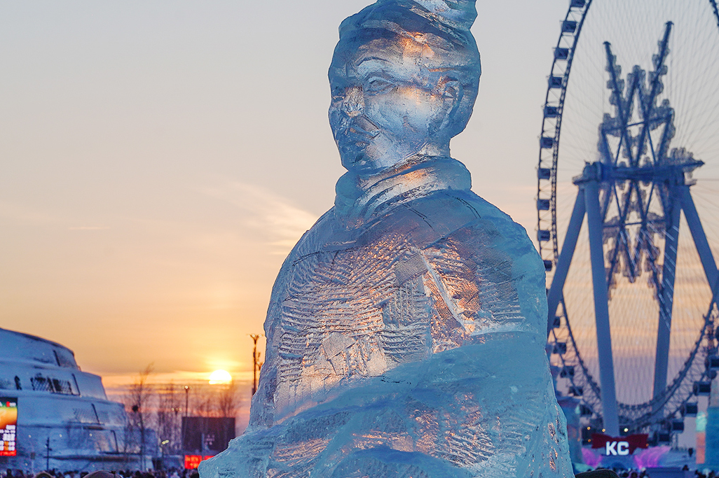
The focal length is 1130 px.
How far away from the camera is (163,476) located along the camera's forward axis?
27813mm

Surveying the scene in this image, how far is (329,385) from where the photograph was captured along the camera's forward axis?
1780mm

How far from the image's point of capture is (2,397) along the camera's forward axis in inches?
1896

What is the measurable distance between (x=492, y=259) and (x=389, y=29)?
1.46 ft

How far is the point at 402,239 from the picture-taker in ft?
5.74

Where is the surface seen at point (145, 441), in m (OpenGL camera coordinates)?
(-12.16, -11.57, -65.12)

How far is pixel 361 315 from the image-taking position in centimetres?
176

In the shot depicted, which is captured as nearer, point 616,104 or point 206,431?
point 616,104

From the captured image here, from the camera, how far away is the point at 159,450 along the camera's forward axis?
217 ft

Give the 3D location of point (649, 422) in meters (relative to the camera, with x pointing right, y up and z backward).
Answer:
(9.90, -6.27, -37.95)

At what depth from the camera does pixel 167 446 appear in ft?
236

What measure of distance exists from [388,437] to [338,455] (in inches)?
2.9

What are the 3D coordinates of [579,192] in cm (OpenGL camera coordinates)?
(634, 133, -3207)

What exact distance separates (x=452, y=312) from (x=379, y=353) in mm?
134

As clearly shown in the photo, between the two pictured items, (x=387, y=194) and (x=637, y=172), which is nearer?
(x=387, y=194)

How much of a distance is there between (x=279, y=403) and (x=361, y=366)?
182 mm

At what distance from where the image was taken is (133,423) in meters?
69.8

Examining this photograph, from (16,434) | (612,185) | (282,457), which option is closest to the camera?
(282,457)

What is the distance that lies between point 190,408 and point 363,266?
239ft

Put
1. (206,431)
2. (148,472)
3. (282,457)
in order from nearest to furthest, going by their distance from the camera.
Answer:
1. (282,457)
2. (148,472)
3. (206,431)

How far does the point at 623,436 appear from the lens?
35.5m

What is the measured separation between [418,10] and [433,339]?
0.58 meters

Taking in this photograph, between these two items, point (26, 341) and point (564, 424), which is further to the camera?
point (26, 341)
